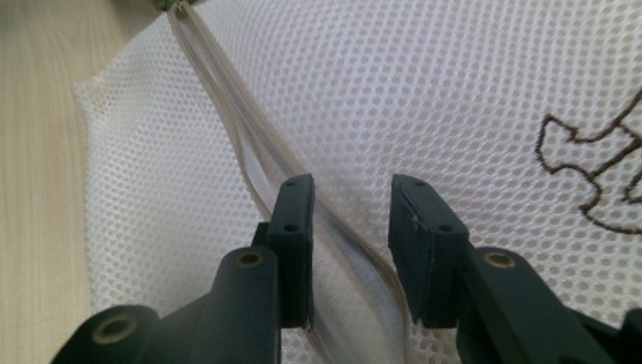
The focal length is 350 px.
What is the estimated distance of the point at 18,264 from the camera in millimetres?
169

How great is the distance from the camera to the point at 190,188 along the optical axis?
155 mm

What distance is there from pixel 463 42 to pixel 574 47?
38 millimetres

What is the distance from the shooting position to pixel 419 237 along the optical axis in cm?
7.6

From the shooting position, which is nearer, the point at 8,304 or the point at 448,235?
the point at 448,235

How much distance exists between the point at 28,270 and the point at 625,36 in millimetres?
264

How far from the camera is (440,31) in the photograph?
0.136 m

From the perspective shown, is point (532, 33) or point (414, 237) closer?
point (414, 237)

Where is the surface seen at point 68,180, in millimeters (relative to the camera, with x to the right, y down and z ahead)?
(-135, -1, 187)

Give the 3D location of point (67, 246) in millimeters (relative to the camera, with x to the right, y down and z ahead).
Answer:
(-121, 31, 166)

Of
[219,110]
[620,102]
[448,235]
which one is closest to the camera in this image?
[448,235]

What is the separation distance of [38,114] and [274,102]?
178 mm

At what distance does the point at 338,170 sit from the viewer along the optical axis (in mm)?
131

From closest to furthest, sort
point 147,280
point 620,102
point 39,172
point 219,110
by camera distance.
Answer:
point 620,102, point 147,280, point 219,110, point 39,172

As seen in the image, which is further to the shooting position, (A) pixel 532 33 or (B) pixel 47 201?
(B) pixel 47 201

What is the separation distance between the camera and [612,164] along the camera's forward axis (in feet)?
0.360

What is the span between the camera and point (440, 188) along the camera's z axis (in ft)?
0.399

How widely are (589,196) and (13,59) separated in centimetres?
36.4

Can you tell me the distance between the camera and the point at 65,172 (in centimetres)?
19.0

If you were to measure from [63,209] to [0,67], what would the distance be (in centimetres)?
17.2

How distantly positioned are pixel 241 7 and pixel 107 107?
93 mm

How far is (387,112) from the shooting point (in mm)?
131

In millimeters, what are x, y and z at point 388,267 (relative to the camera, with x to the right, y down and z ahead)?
(23, 29, 118)
